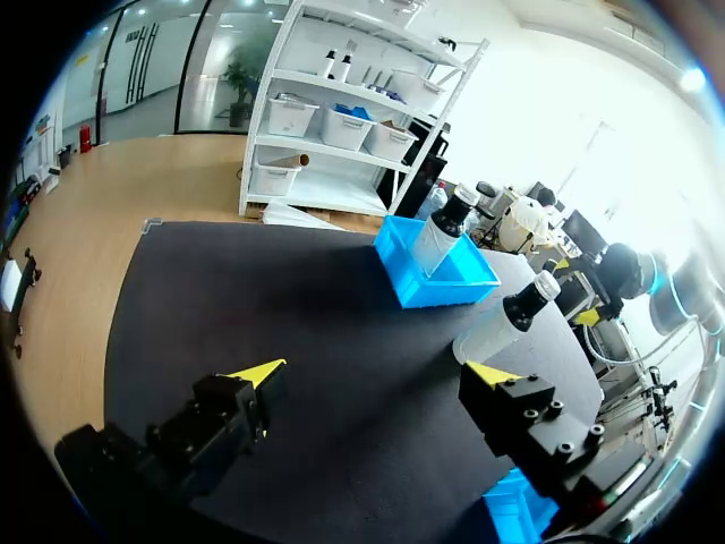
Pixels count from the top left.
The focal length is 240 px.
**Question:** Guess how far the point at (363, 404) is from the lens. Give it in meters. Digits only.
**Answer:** 0.26

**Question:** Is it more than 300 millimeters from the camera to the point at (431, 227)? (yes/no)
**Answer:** Yes

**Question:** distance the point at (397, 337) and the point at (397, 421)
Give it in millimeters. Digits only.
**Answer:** 128

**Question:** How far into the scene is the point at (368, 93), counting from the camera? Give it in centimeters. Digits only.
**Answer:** 107

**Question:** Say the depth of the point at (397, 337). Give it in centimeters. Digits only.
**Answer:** 35

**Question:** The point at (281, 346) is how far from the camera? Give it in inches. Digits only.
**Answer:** 11

